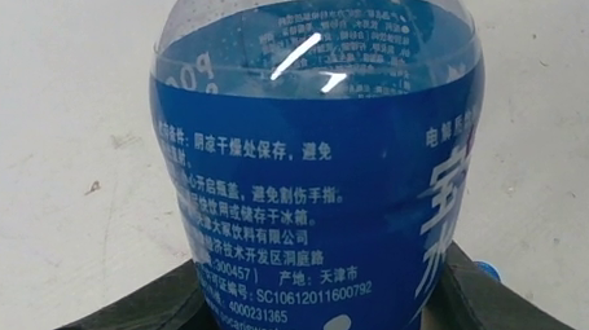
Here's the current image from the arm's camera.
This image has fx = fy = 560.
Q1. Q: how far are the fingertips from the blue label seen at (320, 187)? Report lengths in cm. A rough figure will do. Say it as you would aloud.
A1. seven centimetres

